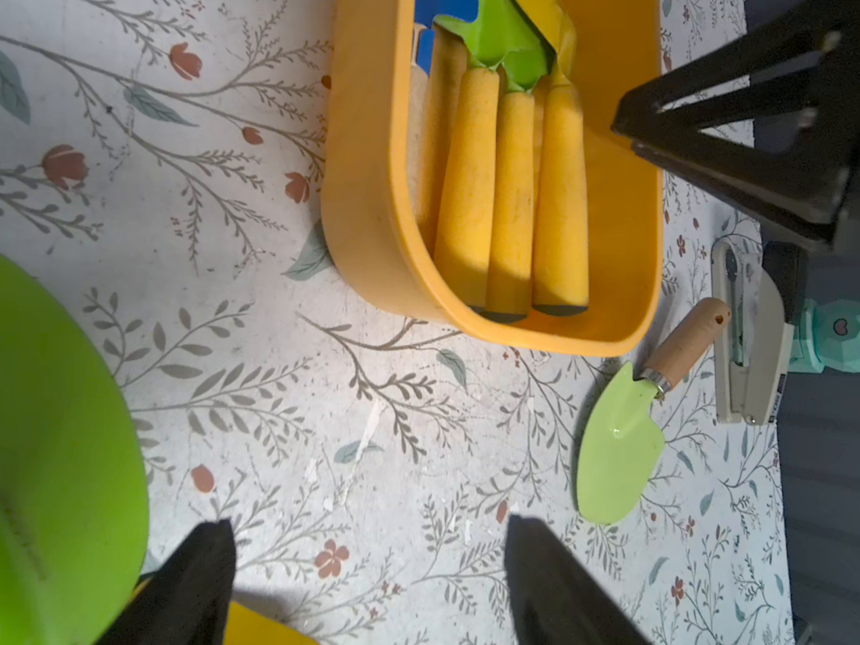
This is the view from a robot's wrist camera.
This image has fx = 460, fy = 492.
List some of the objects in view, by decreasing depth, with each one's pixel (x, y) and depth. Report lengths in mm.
stapler: [752, 359], 387 mm
green trowel with wooden handle: [621, 446], 291 mm
yellow handled tool: [434, 100], 218 mm
yellow handled tool: [509, 294], 207 mm

